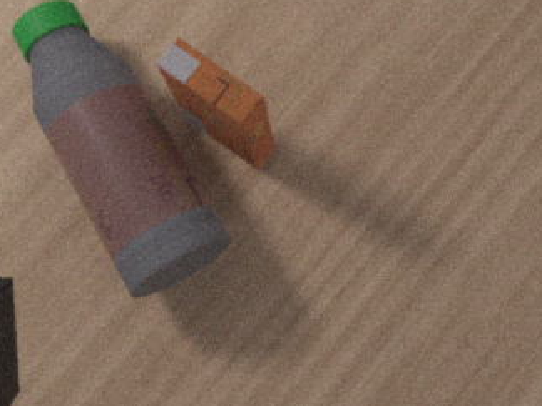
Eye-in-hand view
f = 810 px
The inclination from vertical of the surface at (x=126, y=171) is 87 deg.
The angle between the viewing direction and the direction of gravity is 12 deg.
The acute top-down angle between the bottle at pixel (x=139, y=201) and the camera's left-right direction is 59 deg.
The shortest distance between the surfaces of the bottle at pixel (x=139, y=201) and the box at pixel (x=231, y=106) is 0.4 in.
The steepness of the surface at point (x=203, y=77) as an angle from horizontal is 0 deg.
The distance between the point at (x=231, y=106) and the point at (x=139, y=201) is 2.1 in.
